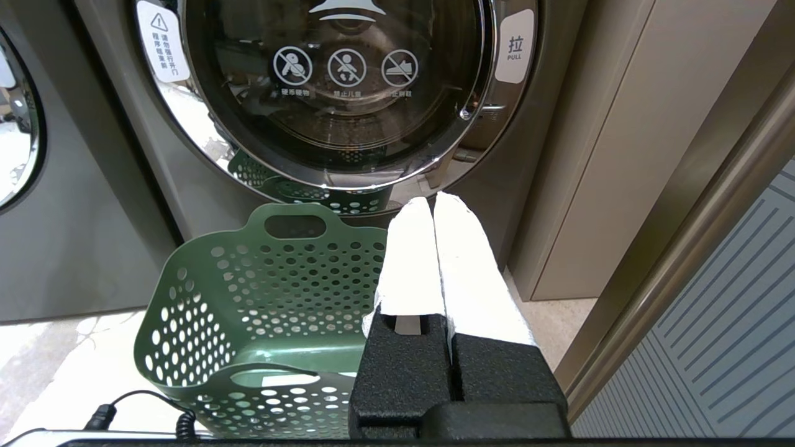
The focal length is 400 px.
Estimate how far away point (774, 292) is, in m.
0.290
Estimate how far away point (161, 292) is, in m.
0.575
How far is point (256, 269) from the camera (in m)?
0.724
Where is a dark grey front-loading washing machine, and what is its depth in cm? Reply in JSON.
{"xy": [351, 104], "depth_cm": 59.9}
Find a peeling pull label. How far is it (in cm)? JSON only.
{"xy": [158, 22], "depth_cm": 49.7}
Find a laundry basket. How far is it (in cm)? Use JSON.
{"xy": [249, 340], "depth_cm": 82.1}
